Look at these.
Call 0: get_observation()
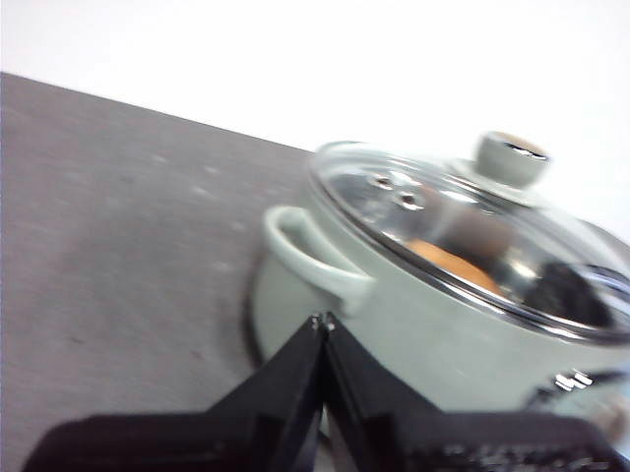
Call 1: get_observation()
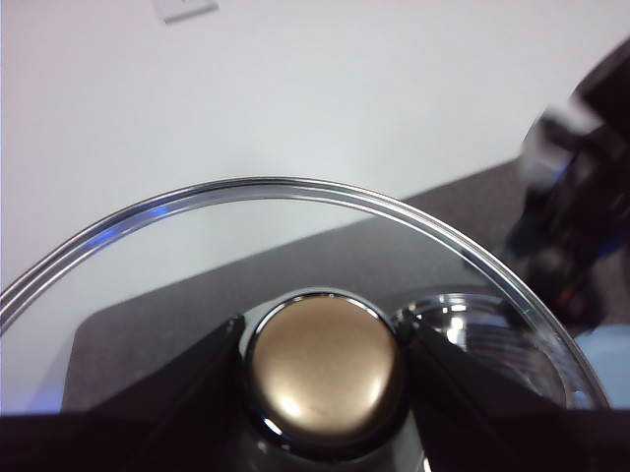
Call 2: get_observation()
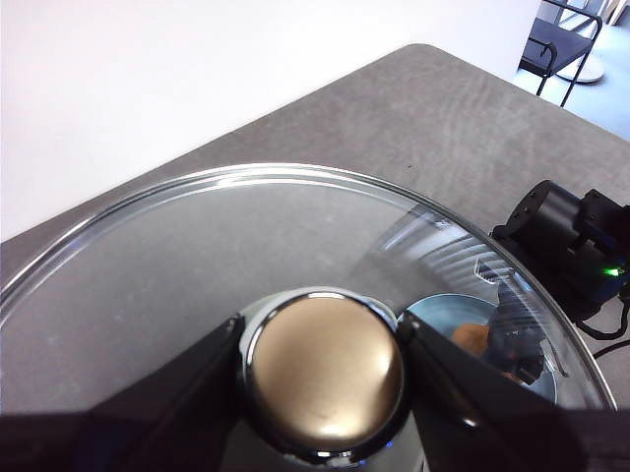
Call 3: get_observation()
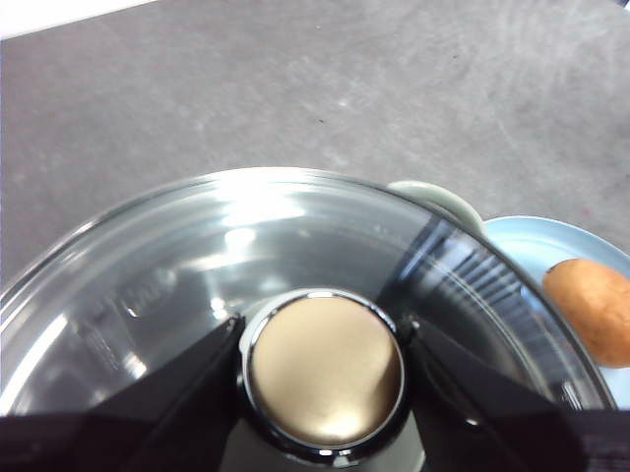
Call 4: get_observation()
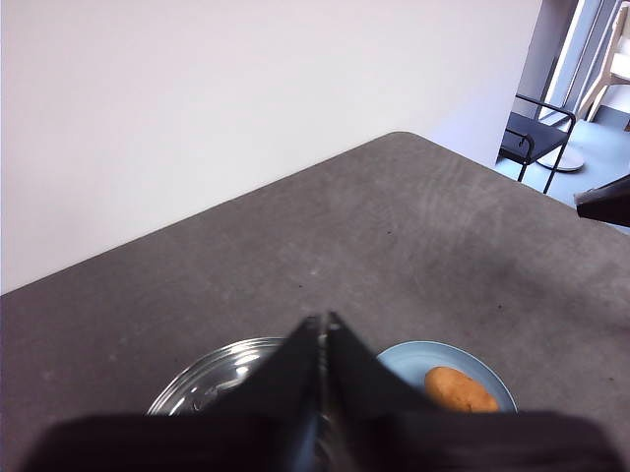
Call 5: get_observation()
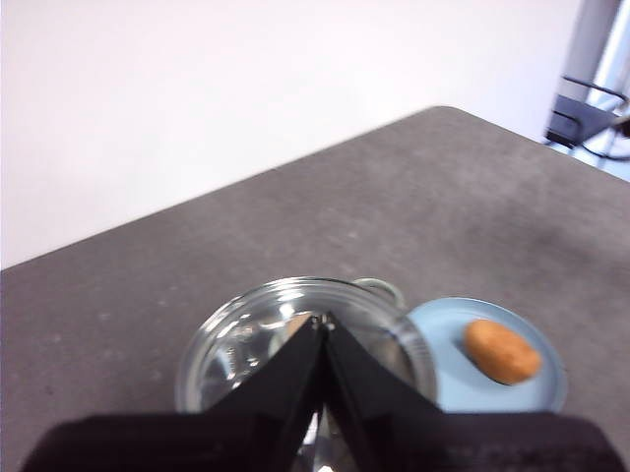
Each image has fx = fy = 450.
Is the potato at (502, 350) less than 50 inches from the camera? Yes.
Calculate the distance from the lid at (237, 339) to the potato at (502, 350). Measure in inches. 12.2
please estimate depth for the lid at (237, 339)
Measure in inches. 18.4
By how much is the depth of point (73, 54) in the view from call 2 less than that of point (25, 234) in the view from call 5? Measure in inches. 5.7
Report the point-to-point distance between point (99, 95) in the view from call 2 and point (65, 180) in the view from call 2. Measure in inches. 5.7
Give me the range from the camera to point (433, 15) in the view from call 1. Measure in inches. 32.5
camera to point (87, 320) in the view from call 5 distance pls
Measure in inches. 25.5
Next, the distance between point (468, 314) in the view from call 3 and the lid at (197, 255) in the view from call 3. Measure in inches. 4.7
